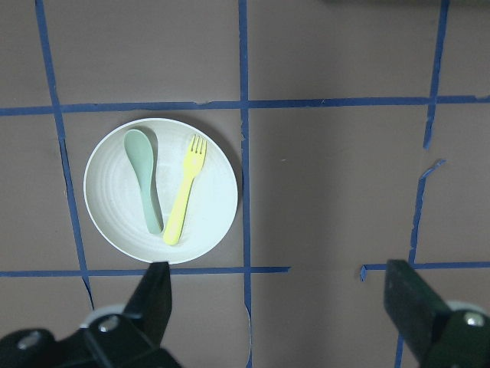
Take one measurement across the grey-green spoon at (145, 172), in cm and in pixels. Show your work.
Actual size ≈ 14.3 cm
Opposite edges: (133, 128), (162, 231)
Size in pixels = sqrt((162 - 133)^2 + (231 - 128)^2) = 107 px
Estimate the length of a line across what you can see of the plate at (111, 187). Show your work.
Actual size ≈ 20.0 cm
Opposite edges: (83, 190), (236, 190)
Size in pixels = 236 - 83 = 153 px
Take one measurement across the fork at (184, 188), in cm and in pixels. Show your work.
Actual size ≈ 15.4 cm
Opposite edges: (167, 243), (201, 137)
Size in pixels = sqrt((201 - 167)^2 + (243 - 137)^2) = 111 px
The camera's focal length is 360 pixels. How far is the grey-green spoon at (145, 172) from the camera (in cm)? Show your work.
Depth = focal length * actual size / size in pixels = 360 * 14.3 / 107 = 48.1 cm
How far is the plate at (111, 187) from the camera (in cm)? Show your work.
Depth = focal length * actual size / size in pixels = 360 * 20.0 / 153 = 47.1 cm
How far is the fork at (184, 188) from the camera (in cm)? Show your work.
Depth = focal length * actual size / size in pixels = 360 * 15.4 / 111 = 49.9 cm
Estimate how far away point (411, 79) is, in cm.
44.6
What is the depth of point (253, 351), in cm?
56.3
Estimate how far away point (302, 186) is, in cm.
48.6
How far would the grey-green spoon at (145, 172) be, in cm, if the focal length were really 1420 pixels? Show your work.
Depth = focal length * actual size / size in pixels = 1420 * 14.3 / 107 = 189.8 cm
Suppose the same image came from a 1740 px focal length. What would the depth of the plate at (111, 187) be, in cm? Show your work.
Depth = focal length * actual size / size in pixels = 1740 * 20.0 / 153 = 227.5 cm
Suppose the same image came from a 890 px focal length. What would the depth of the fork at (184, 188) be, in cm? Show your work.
Depth = focal length * actual size / size in pixels = 890 * 15.4 / 111 = 123.5 cm
